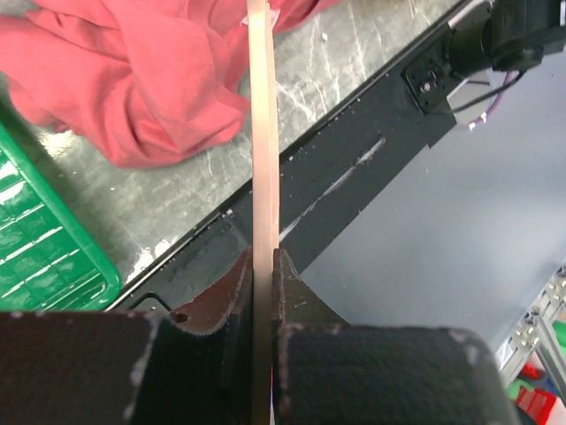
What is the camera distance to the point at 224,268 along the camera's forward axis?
0.385 meters

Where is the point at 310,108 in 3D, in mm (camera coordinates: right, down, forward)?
(35, -127, 415)

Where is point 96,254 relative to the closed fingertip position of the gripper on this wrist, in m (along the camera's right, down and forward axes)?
(-0.144, 0.015, 0.129)

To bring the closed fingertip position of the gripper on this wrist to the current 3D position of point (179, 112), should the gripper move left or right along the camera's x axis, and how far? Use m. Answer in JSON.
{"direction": "left", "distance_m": 0.071}

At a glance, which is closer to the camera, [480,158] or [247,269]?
[247,269]

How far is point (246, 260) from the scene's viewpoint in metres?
0.125

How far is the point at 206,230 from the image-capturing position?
376mm

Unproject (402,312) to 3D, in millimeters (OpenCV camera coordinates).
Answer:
(176, 143, 501)

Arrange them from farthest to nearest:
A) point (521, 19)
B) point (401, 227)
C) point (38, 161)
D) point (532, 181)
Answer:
point (532, 181) > point (401, 227) > point (521, 19) > point (38, 161)

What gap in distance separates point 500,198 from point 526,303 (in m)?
0.212

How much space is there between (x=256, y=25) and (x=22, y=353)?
0.133m

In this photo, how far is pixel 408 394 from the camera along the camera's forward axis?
0.103ft

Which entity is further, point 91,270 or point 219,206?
point 219,206

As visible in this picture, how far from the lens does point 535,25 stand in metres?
0.363

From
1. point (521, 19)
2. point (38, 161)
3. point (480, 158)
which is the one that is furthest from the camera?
point (480, 158)

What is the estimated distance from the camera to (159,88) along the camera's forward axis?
24.7 cm

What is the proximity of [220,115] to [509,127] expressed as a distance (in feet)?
1.653

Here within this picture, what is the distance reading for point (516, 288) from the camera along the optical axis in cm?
60.4

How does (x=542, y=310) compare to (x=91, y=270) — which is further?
(x=542, y=310)

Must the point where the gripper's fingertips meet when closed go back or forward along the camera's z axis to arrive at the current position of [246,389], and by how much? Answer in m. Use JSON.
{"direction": "back", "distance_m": 0.076}

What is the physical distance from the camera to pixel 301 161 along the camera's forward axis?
0.414 m

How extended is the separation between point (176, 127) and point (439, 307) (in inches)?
18.47

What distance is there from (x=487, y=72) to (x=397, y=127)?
202 mm

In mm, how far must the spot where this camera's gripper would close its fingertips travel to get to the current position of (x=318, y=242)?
287

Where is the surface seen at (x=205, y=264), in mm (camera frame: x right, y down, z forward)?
(-83, 54, 377)

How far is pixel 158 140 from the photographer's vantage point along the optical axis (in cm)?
29.1

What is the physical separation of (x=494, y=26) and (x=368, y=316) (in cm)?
38.9
